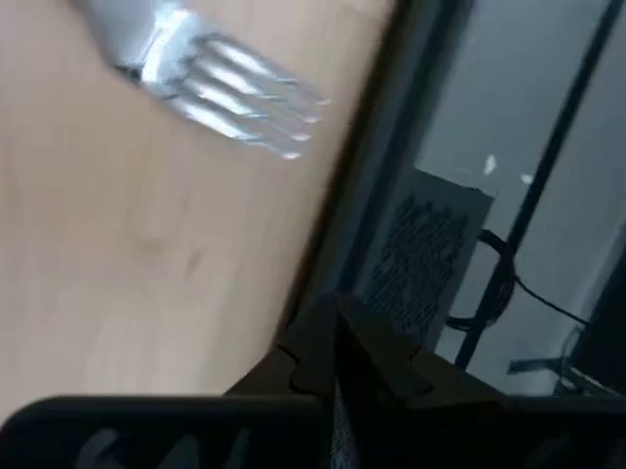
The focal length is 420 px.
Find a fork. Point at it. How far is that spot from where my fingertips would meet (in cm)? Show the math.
Where the fingertips would meet: pixel (331, 308), depth ≈ 10.9 cm
Fork: pixel (217, 82), depth ≈ 12.9 cm
Forward = object depth - fingertip depth = 12.9 - 10.9 = 2.0 cm
Right of the fingertips ≈ -3.3 cm
Down from the fingertips ≈ -6.5 cm
Total distance = √(forward² + right² + down²) = √(2.0² + (-3.3)² + (-6.5)²) = 7.6 cm
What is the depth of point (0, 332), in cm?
12.6
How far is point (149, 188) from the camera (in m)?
0.13
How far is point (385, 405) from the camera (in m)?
0.06
